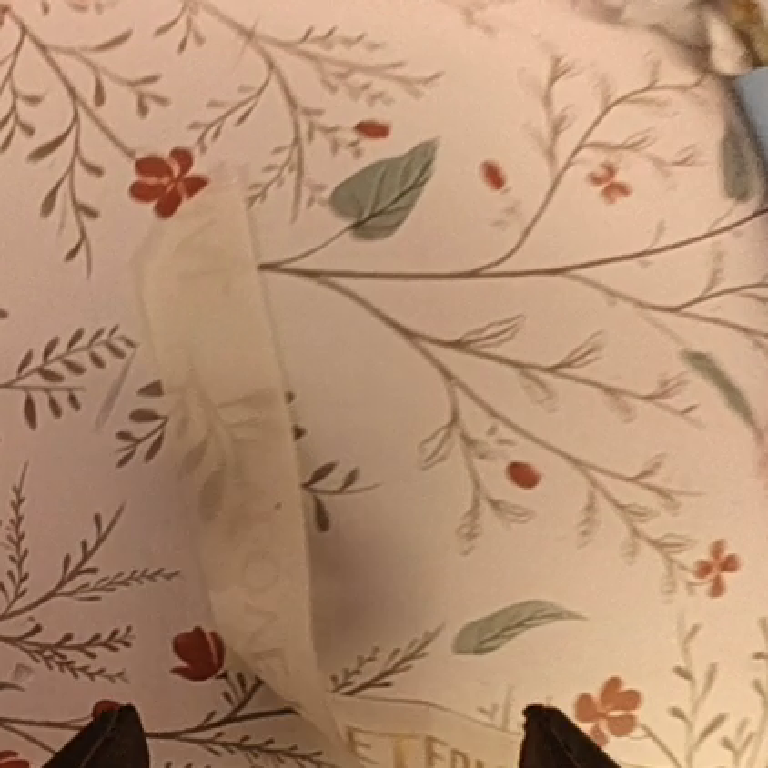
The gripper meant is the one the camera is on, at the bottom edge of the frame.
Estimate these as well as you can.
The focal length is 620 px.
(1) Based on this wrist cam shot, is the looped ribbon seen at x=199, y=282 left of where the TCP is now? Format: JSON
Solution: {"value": true}
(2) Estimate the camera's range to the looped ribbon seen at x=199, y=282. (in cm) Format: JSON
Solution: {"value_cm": 13.0}
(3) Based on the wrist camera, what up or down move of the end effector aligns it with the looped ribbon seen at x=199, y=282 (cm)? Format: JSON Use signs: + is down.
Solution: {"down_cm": -6.0}
